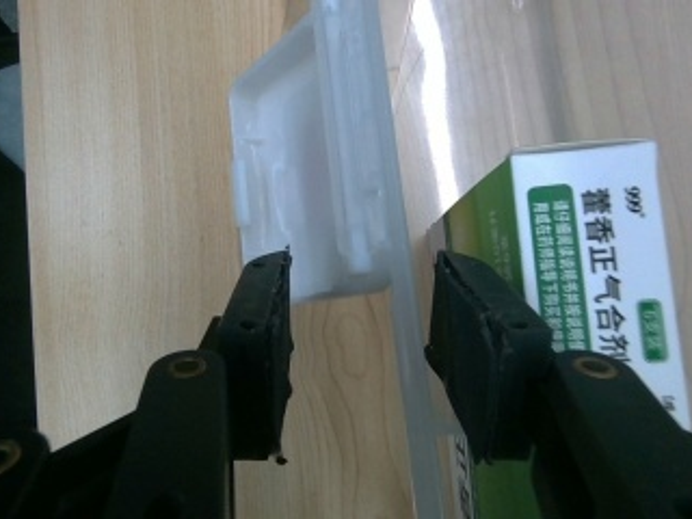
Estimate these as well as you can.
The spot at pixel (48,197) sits 0.19 m from the camera.
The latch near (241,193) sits 0.14 m from the camera.
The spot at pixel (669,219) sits 0.19 m from the camera.
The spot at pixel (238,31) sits 0.20 m from the camera.
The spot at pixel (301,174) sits 0.13 m from the camera.
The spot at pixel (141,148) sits 0.19 m from the camera.
